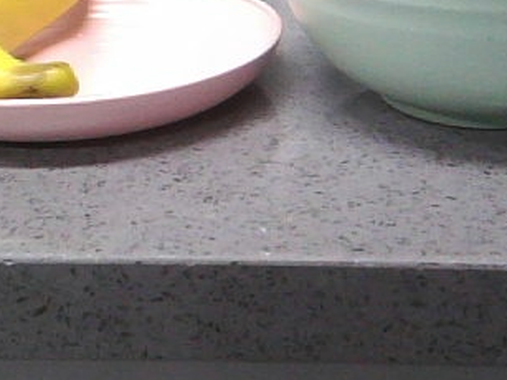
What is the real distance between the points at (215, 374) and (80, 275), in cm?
6.9
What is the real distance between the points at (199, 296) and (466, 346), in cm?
8.8
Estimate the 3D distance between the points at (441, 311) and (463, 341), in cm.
1.4
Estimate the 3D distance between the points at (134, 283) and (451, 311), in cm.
10.0
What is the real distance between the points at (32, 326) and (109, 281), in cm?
3.2
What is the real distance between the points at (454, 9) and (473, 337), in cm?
10.9
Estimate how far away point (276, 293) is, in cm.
25.7
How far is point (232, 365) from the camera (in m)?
0.29
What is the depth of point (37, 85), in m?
0.29
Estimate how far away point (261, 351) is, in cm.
26.5
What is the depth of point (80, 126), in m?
0.30
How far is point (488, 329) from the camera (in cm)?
26.0
